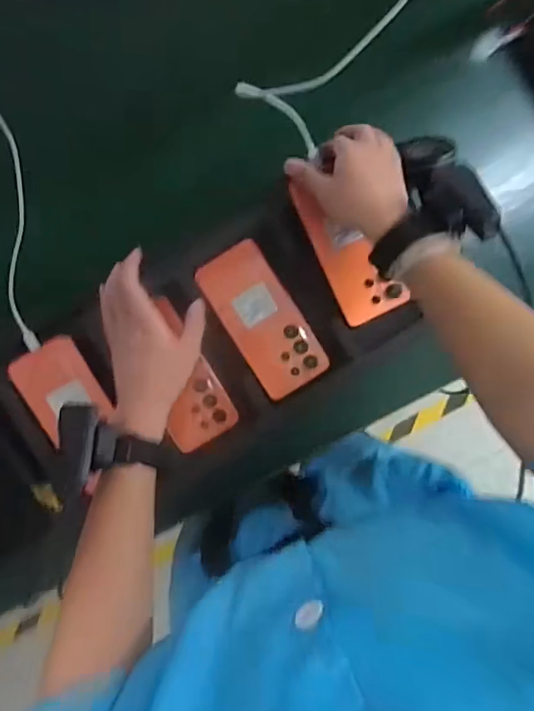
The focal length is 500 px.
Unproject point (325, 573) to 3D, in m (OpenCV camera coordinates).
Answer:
(0.037, 0.146, 0.337)

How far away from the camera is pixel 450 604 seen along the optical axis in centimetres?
27.4

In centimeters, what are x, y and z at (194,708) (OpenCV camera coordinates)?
(-4.1, 19.4, 27.1)

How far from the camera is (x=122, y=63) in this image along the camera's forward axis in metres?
0.510

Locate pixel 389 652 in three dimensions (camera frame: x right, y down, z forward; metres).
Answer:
(0.060, 0.150, 0.258)

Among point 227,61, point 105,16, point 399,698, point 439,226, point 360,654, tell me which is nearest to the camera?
point 399,698

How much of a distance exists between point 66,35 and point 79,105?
6.1 cm

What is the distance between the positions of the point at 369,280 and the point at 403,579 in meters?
0.334

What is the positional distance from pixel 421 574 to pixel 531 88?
0.617 meters

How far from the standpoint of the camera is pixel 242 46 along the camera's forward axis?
0.542 meters

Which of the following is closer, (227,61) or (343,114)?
(227,61)

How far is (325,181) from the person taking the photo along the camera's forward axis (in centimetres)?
48.0

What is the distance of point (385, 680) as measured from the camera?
244 millimetres

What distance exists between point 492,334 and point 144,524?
1.027 ft

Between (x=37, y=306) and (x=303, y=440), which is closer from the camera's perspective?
(x=37, y=306)

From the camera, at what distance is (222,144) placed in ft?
1.857

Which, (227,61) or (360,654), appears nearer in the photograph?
(360,654)

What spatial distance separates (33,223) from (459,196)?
39.8 centimetres

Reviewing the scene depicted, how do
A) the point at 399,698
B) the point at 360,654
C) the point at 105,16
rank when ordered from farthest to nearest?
the point at 105,16 → the point at 360,654 → the point at 399,698

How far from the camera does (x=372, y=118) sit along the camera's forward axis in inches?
28.28

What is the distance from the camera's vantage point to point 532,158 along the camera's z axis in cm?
67.4

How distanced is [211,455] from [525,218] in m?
0.510

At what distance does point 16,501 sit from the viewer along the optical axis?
65.7cm
